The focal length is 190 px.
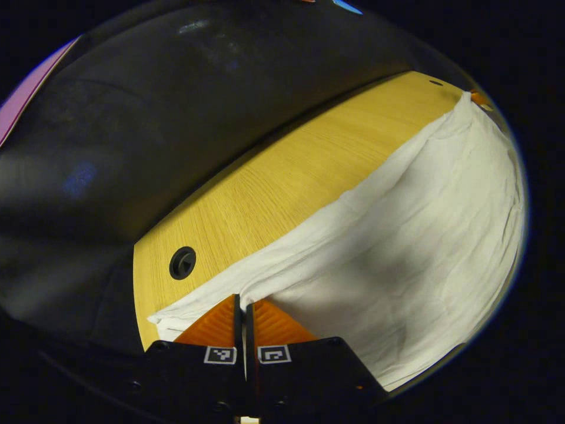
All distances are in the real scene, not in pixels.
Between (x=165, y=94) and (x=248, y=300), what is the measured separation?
26.7cm

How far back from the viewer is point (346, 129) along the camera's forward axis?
266mm

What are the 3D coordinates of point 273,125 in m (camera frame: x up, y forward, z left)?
(0.166, 0.289, 0.008)

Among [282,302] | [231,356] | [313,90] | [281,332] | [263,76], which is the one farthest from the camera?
[313,90]

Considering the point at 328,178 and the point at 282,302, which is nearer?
the point at 282,302

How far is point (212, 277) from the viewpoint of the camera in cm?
19.8

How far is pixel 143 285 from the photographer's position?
22.6cm

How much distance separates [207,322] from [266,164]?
24.9 centimetres

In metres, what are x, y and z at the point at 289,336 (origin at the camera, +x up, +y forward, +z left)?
(-0.075, 0.081, -0.008)

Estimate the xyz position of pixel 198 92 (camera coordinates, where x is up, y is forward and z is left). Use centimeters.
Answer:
(17.7, 17.8, 9.8)

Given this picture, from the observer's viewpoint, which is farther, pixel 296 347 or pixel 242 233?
pixel 242 233

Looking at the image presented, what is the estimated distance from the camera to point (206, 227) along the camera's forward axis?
0.248 metres

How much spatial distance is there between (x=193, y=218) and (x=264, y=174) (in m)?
0.134

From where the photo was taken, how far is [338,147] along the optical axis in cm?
25.0

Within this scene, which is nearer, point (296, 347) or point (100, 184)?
point (296, 347)

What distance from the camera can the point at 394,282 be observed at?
0.420 ft

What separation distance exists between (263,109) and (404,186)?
23.2cm

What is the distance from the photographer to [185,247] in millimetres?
240

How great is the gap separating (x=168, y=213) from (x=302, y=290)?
0.954ft

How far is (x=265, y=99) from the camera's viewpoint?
24.0 centimetres

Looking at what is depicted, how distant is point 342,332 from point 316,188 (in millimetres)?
175

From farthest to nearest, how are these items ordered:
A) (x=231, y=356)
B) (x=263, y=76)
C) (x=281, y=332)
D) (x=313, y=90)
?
(x=313, y=90)
(x=263, y=76)
(x=281, y=332)
(x=231, y=356)

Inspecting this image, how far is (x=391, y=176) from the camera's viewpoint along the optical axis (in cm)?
17.1
